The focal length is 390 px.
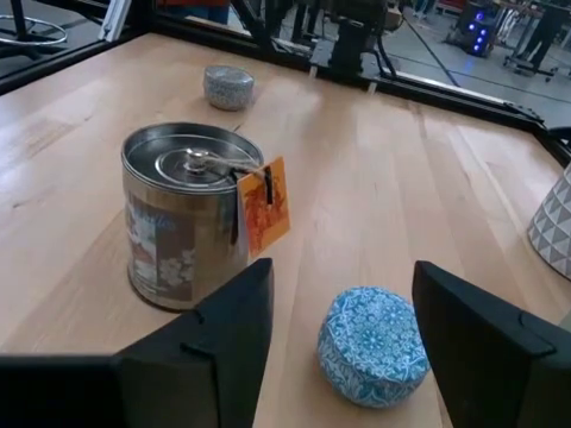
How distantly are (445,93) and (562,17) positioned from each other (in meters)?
5.44

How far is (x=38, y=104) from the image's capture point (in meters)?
0.41

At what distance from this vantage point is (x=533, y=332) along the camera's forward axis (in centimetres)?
6.4

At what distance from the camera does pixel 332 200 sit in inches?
14.66

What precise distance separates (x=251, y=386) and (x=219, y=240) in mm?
134

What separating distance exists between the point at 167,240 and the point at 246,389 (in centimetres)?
14.0

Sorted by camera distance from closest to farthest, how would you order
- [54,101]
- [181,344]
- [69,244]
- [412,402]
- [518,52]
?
1. [181,344]
2. [412,402]
3. [69,244]
4. [54,101]
5. [518,52]

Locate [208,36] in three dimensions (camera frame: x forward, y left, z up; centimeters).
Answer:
(67.8, 13.2, 30.9)

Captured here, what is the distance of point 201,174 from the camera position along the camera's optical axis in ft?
0.69

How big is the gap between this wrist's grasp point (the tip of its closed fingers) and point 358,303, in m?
0.12

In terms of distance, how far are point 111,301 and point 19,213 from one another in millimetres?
107

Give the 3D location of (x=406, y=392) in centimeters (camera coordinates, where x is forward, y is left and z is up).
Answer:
(19.6, -6.3, -9.3)

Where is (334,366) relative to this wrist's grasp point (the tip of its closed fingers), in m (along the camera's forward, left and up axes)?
(0.095, -0.009, -0.063)

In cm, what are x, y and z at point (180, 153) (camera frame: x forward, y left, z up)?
(22.0, 5.8, 3.4)

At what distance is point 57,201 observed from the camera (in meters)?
0.30

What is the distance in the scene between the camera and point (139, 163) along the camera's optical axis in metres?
0.21

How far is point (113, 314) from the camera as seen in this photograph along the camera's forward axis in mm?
232

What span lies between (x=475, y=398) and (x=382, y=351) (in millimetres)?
134

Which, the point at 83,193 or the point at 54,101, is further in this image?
the point at 54,101

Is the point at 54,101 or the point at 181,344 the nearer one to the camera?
the point at 181,344

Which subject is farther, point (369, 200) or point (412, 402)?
point (369, 200)

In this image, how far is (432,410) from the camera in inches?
8.60

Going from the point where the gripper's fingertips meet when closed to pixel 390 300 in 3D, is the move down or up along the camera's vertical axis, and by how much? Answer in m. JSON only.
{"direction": "down", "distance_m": 0.035}

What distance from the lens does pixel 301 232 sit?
0.32 metres

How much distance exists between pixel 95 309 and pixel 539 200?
19.48 inches

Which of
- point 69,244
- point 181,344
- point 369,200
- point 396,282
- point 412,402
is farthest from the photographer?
point 369,200

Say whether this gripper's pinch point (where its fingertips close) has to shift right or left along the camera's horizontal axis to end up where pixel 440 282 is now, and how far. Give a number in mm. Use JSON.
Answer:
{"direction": "right", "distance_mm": 18}
